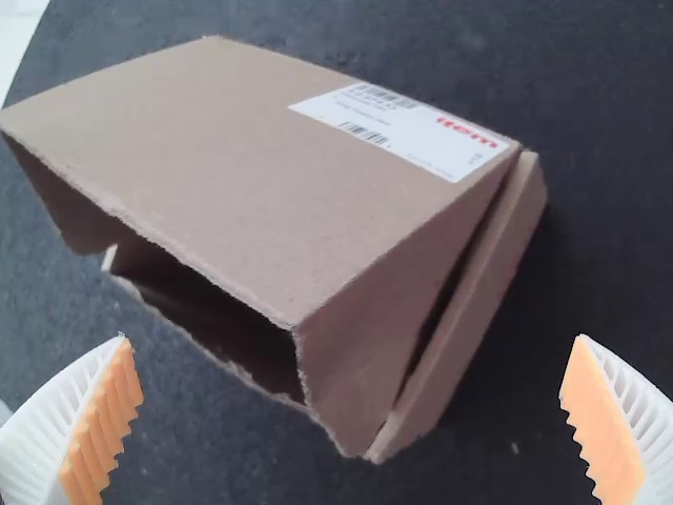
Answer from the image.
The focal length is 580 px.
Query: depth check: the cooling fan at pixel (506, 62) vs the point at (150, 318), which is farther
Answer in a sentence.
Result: No cooling fan in view, so I can't say.
Query: closer to camera: the white label at pixel (394, 130) or the point at (451, 210)? Answer in a sentence.
Result: The closer one is the point at (451, 210).
